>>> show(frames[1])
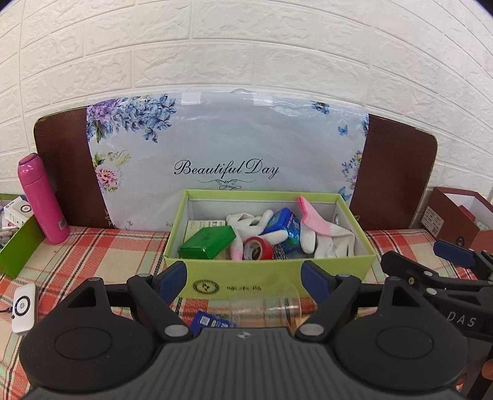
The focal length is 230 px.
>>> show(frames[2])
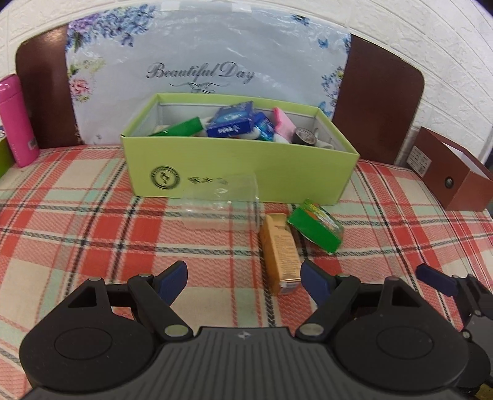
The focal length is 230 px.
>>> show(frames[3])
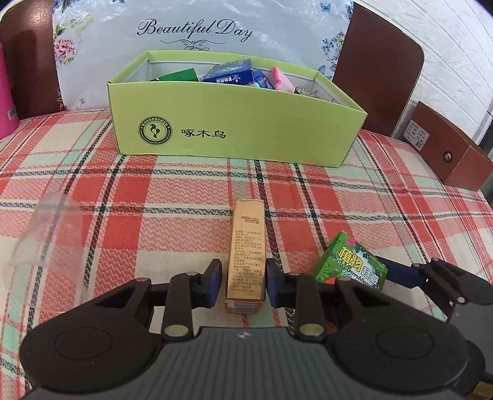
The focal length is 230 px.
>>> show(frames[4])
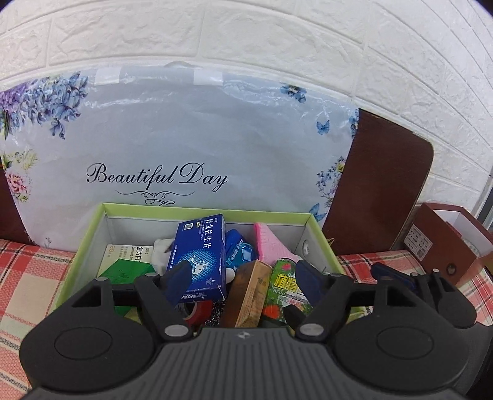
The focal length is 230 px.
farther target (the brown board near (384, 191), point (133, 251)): the brown board near (384, 191)
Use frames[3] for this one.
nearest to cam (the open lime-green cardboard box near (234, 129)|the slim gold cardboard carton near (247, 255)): the slim gold cardboard carton
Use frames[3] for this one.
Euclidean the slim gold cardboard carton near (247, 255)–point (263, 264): 1 cm
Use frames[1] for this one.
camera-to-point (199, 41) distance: 28 cm
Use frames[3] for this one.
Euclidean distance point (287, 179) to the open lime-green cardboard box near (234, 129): 8 cm
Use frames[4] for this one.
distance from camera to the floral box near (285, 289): 22 cm
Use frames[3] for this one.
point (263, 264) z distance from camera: 14 cm
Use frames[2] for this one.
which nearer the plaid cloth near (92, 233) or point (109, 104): the plaid cloth near (92, 233)
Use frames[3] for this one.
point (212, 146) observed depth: 24 cm
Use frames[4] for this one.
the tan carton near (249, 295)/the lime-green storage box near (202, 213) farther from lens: the lime-green storage box
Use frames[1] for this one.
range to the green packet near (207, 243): 29 cm
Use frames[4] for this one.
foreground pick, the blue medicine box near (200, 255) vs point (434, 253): the blue medicine box near (200, 255)
